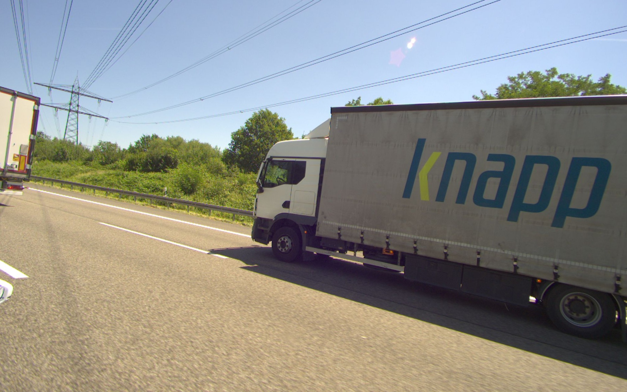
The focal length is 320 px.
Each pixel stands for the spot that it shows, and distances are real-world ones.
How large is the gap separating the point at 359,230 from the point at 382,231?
1.79 ft

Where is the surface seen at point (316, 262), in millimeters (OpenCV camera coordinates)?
(48, 1297, 7595)

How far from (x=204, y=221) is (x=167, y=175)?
748 inches

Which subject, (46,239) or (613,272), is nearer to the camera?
(613,272)

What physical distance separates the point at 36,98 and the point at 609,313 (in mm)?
16361

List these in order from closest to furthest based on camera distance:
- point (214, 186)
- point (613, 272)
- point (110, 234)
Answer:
point (613, 272), point (110, 234), point (214, 186)

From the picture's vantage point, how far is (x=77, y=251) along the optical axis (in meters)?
6.51

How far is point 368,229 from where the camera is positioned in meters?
6.87

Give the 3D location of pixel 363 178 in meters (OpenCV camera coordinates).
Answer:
(1.06, -0.56, 7.04)

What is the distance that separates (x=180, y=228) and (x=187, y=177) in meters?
14.4

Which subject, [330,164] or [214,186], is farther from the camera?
[214,186]

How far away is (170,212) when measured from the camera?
19.6 m

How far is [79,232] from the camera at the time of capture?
28.3ft

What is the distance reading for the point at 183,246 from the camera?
28.0 ft

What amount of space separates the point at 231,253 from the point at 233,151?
172 feet

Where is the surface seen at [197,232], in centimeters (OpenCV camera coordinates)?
(-428, 98, 1172)

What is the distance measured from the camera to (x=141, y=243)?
8277 mm

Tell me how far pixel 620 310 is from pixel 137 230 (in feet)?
38.8

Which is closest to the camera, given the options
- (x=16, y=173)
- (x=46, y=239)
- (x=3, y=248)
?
(x=3, y=248)

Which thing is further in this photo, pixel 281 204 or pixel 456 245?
pixel 281 204

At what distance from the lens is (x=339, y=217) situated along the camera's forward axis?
749 centimetres

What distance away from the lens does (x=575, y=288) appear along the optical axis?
537 centimetres

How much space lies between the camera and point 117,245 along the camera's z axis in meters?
7.61
